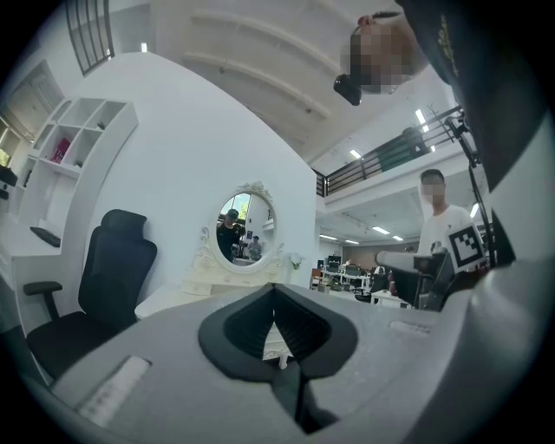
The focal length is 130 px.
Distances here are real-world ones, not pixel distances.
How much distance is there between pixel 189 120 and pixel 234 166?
62.9 centimetres

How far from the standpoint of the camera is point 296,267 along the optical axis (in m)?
1.018

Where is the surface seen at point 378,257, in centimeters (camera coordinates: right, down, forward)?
(17.4, 6.2, 18.6)

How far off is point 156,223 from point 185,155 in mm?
537

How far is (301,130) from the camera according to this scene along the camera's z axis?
14.305 feet

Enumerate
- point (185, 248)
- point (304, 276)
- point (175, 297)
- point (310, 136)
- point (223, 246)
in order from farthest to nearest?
1. point (310, 136)
2. point (304, 276)
3. point (223, 246)
4. point (185, 248)
5. point (175, 297)

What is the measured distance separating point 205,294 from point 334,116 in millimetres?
5553

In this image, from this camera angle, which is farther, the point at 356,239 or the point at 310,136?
the point at 356,239

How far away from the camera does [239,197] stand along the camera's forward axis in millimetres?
997

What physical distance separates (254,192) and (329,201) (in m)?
3.009

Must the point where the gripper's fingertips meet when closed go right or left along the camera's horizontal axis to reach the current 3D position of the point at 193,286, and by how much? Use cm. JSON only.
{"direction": "left", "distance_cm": 47.1}

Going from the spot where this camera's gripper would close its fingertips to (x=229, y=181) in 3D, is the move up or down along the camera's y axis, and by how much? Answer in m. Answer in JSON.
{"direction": "up", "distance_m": 0.354}

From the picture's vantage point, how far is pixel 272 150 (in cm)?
121.1

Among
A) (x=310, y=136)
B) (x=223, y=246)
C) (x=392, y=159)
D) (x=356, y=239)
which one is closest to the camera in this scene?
(x=223, y=246)

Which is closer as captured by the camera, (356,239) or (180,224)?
(180,224)

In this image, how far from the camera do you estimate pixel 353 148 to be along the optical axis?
12.961 feet

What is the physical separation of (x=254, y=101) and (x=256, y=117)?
3.904 meters

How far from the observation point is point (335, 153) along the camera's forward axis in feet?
14.416

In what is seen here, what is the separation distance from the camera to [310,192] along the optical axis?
4.476ft

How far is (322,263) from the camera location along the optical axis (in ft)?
18.720

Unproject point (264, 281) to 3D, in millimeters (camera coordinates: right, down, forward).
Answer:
(-86, 458, 938)

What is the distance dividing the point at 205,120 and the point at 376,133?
485.3 cm

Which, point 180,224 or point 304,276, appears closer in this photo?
point 180,224

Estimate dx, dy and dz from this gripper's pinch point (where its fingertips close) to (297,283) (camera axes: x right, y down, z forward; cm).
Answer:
(17.8, 48.4, 95.1)

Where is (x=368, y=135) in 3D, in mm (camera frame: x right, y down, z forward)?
(3061, -2829, 3335)

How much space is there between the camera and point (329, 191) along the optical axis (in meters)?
3.686

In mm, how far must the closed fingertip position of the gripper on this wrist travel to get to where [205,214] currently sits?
877
